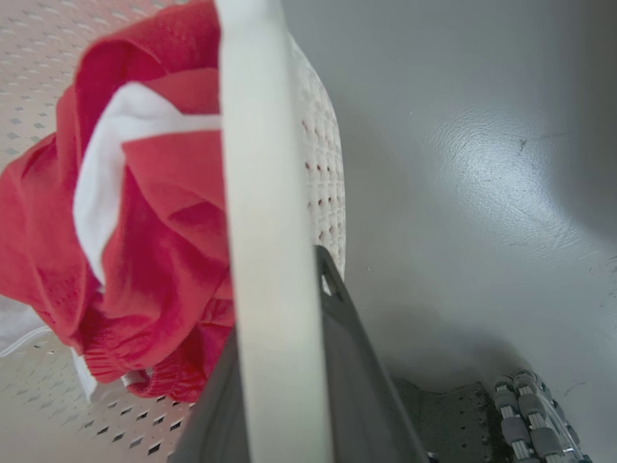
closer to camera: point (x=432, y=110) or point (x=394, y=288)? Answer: I'd say point (x=432, y=110).
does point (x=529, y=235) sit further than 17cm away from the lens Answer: yes
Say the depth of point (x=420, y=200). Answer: Roughly 36.5cm from the viewpoint.
